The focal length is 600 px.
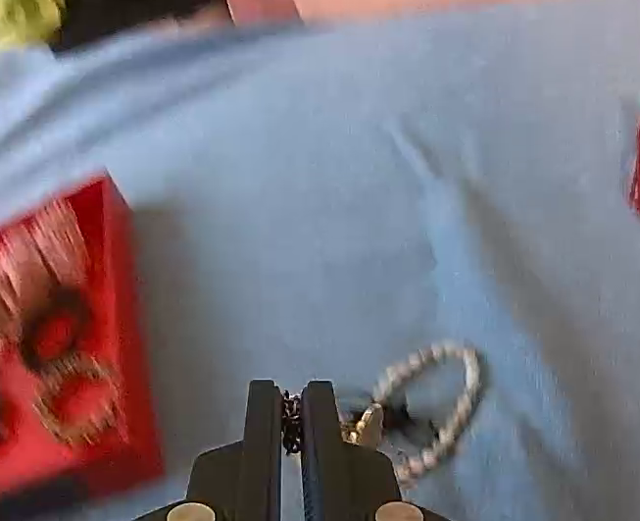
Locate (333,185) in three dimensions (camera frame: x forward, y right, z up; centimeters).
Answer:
(37.2, 0.9, 4.6)

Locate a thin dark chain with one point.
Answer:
[290, 433]

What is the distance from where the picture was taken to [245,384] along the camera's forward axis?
29.0 cm

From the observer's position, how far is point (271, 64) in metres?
0.526

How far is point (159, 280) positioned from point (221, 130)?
154mm

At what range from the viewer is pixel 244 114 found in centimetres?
47.3

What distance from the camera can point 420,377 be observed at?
0.261 m

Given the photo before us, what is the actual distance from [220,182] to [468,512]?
28.6cm

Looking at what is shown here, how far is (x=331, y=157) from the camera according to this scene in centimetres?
39.5

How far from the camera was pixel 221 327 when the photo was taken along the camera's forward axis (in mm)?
321

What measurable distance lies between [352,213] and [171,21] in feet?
1.487

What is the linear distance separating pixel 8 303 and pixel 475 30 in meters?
0.409

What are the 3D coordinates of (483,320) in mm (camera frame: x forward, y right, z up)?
(267, 75, -27)

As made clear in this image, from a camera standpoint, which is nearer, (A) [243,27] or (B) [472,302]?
(B) [472,302]

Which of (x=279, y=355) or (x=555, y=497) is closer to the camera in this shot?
(x=555, y=497)

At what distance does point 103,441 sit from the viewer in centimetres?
28.1

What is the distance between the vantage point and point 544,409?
0.226 m

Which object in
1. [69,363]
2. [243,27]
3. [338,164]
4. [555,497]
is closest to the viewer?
[555,497]
